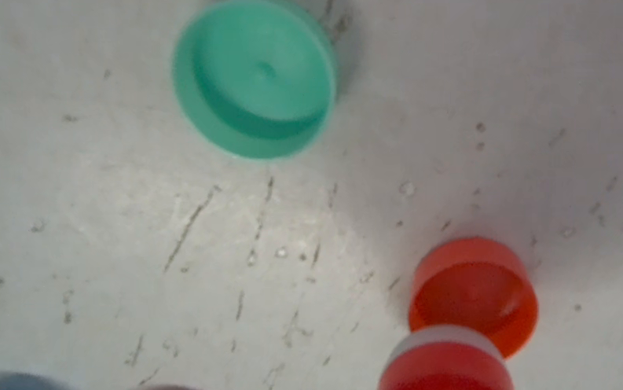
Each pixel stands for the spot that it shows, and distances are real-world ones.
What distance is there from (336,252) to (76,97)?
2.15 inches

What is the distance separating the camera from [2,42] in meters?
0.105

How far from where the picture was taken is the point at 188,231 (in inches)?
4.60

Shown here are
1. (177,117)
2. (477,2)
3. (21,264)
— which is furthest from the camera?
(21,264)

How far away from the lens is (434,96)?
0.094 metres

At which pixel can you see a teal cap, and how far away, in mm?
(255, 77), 97 mm

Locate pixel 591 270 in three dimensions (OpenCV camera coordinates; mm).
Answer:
(60, 16, 105)

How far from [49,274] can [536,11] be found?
4.30 inches

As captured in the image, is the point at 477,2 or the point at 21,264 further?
the point at 21,264

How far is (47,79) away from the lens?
0.349 ft

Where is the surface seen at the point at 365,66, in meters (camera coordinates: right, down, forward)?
(0.010, -0.022, 0.094)

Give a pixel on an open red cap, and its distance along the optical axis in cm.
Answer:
(477, 296), 10.6 cm

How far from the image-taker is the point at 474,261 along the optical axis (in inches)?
4.07

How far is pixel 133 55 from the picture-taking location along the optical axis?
3.98 inches

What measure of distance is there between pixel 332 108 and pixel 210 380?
7.4 cm

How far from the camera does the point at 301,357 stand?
0.128 meters

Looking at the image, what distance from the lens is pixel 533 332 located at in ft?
0.379

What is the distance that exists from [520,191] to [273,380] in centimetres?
7.1
